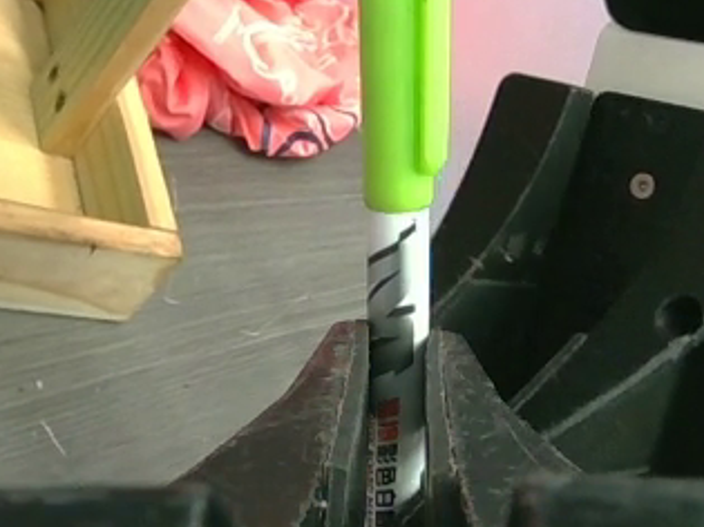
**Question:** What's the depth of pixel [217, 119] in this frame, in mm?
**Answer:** It's roughly 555 mm from the lens.

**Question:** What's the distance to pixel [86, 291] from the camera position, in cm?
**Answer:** It's 39.1 cm away.

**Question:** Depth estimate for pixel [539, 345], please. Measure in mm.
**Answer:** Looks like 198 mm.

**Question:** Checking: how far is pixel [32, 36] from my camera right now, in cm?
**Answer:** It's about 49.8 cm away.

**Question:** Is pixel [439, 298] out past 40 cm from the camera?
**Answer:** No

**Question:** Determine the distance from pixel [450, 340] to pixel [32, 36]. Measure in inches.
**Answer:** That's roughly 17.1 in.

